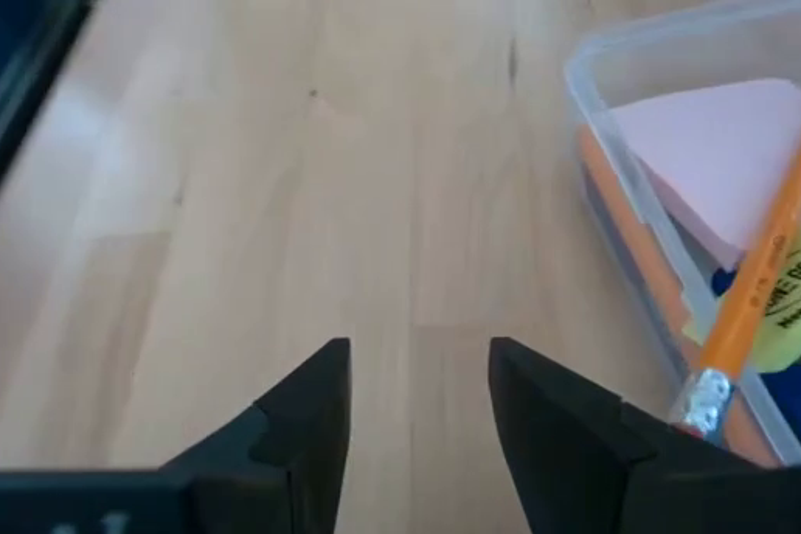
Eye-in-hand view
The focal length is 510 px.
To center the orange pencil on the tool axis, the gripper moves 10.8 cm right and 3.2 cm up.
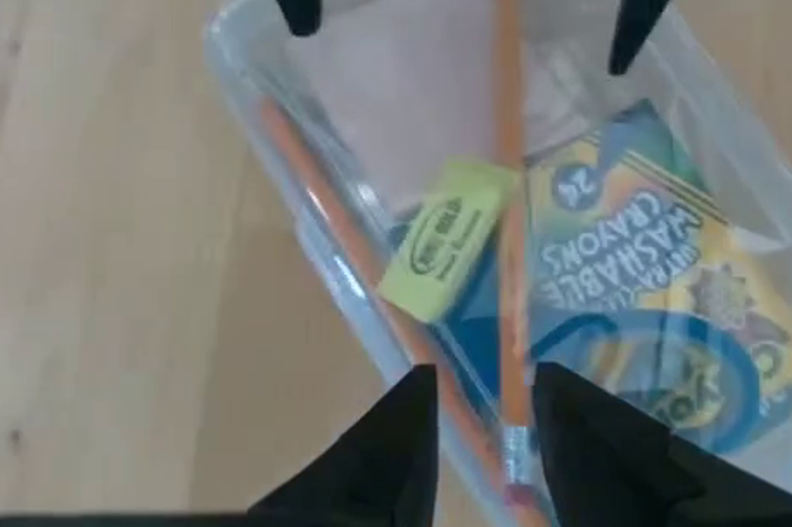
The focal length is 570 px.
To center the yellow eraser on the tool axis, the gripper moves 0.1 cm left and 2.1 cm up.
